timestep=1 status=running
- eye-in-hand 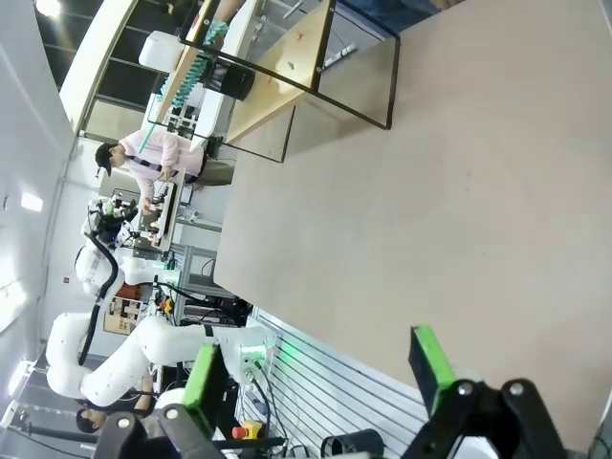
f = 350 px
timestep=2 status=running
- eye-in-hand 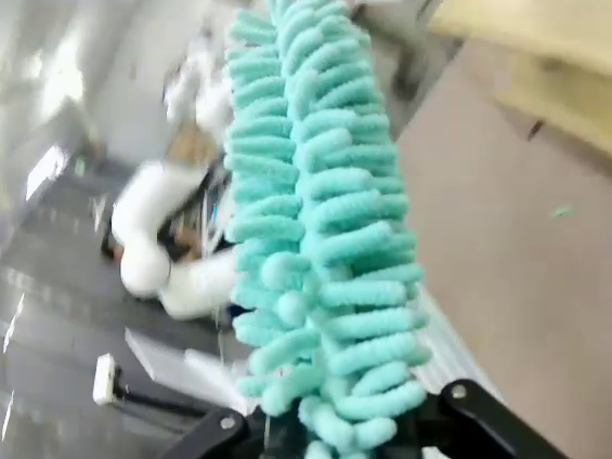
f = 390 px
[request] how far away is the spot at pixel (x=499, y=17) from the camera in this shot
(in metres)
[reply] Approx. 0.38 m
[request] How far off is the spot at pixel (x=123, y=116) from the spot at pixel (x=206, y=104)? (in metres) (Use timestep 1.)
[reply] Approx. 4.30 m
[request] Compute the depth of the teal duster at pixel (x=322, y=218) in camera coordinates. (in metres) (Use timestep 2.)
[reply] Approx. 0.11 m
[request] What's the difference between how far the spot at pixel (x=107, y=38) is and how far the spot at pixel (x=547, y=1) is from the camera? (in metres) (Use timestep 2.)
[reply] Approx. 3.43 m
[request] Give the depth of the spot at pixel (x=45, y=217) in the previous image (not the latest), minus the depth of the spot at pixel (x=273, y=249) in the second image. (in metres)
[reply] 4.11 m
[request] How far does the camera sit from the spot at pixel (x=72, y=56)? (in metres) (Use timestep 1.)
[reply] Approx. 4.32 m
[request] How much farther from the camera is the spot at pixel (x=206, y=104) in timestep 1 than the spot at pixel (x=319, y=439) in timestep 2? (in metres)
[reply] 2.05 m
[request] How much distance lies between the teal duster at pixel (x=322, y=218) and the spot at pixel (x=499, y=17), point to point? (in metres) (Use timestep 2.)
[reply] Approx. 0.43 m
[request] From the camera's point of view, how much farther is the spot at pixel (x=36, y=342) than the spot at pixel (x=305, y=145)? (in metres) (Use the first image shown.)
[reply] Approx. 3.59 m
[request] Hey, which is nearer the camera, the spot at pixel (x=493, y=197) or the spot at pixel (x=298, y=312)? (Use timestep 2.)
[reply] The spot at pixel (x=298, y=312)
